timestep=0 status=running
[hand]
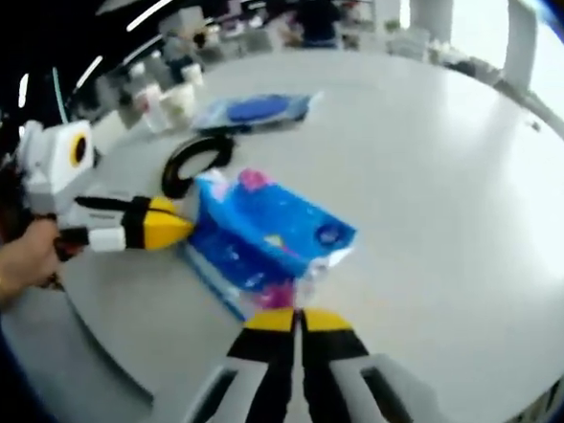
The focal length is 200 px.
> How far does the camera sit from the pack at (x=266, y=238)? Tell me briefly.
Roughly 14.8 cm.
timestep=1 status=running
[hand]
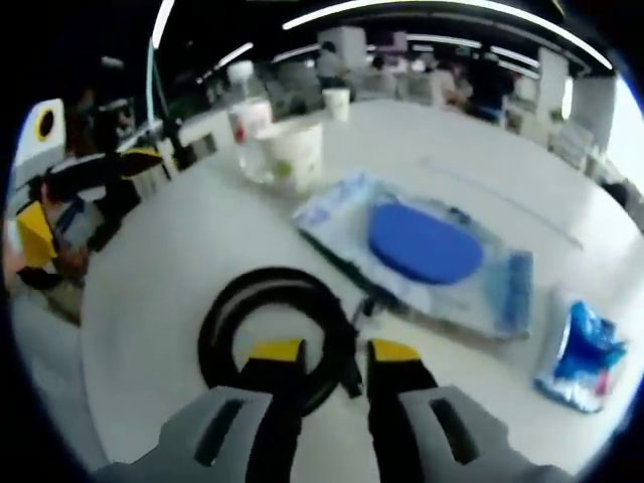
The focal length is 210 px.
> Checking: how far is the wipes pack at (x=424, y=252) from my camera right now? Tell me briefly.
Roughly 15.5 cm.
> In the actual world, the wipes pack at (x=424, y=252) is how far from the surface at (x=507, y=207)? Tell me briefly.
16.9 cm or so.
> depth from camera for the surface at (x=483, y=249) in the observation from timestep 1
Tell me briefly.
15.2 cm or so.
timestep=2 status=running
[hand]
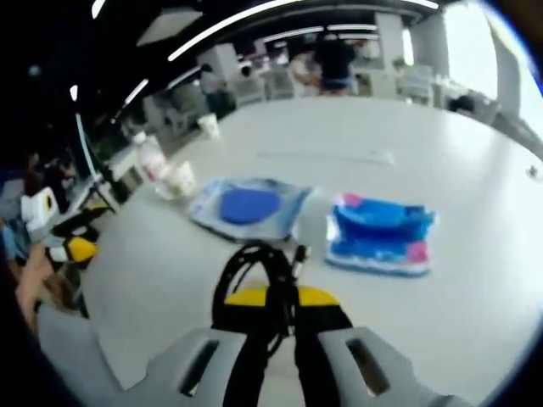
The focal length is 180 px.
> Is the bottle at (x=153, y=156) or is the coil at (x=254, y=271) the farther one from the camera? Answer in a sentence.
The bottle is further.
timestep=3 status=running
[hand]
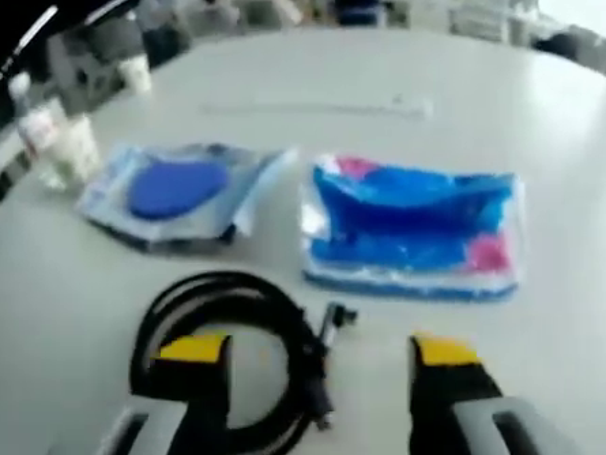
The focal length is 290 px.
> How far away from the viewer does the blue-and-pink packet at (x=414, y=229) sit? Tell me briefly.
Looks like 16.9 cm.
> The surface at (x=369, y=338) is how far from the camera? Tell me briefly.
14.0 cm.
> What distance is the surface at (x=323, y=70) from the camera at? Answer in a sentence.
Its depth is about 42.5 cm.
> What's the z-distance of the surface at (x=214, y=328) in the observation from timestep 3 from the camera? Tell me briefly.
Estimated at 15.5 cm.
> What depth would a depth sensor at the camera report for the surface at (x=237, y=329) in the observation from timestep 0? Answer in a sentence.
It's roughly 12.9 cm from the lens.
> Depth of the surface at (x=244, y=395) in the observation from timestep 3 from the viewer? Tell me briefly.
12.7 cm or so.
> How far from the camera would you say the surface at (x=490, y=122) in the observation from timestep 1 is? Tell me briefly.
Maybe 139.5 cm.
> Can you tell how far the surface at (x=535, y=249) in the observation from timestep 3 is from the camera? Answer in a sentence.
I'd say 15.3 cm.
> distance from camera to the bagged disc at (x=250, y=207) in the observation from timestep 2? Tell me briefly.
Somewhere near 27.4 cm.
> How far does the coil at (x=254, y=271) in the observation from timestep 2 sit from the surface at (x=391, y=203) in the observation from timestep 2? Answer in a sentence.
That's roughly 21.0 cm.
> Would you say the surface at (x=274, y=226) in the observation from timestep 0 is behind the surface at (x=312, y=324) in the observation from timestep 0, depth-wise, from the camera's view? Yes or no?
yes
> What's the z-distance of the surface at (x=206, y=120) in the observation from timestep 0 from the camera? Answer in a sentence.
It's about 32.5 cm away.
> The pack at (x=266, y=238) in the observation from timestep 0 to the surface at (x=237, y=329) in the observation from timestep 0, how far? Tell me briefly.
7.3 cm or so.
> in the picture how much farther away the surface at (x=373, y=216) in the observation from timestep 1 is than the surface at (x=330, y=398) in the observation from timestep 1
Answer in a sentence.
The surface at (x=373, y=216) in the observation from timestep 1 sits 8.8 cm further back.
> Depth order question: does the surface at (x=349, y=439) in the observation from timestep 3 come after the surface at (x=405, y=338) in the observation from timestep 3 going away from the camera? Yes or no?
no
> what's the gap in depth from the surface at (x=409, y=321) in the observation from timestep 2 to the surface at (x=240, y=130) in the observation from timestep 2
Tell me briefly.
49.1 cm more distance.
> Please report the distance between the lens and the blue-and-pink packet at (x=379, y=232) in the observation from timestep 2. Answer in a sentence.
That's 18.4 cm.
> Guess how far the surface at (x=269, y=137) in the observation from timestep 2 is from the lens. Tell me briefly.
Estimated at 48.6 cm.
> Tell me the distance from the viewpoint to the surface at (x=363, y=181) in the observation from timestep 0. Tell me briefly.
19.2 cm from the camera.
